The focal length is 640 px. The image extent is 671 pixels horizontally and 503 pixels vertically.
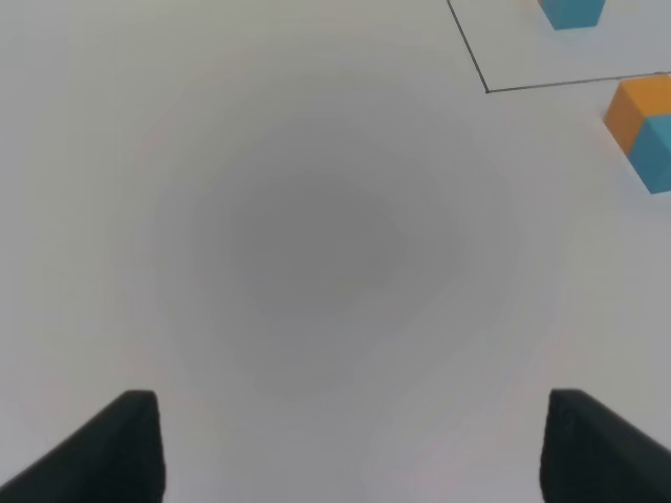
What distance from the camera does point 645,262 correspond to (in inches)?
16.52

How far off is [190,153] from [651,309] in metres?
0.340

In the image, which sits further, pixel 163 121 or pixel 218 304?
pixel 163 121

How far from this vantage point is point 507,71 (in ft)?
1.760

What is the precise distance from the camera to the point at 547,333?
0.391 meters

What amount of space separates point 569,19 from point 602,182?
19.1 centimetres

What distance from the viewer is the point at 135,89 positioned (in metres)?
0.539

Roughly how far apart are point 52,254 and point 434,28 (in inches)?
14.61

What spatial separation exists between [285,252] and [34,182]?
0.202 metres

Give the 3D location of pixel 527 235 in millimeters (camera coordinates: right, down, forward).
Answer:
(132, -9, 436)

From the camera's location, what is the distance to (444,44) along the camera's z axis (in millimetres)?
560

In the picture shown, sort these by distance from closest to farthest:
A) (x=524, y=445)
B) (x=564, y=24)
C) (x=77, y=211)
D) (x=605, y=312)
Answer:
(x=524, y=445), (x=605, y=312), (x=77, y=211), (x=564, y=24)

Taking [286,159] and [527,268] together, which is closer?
[527,268]

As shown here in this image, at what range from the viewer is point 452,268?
1.383 ft

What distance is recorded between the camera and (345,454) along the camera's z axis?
13.85 inches

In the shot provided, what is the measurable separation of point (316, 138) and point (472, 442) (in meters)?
0.257

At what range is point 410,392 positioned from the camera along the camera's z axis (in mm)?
372

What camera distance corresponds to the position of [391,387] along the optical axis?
0.374 m

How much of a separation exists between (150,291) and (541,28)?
406mm

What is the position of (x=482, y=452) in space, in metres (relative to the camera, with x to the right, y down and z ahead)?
(0.081, 0.111, 0.350)

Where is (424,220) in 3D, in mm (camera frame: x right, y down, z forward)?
(63, -19, 446)

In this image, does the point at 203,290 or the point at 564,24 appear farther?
the point at 564,24

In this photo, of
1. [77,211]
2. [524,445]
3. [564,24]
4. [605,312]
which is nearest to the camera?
[524,445]
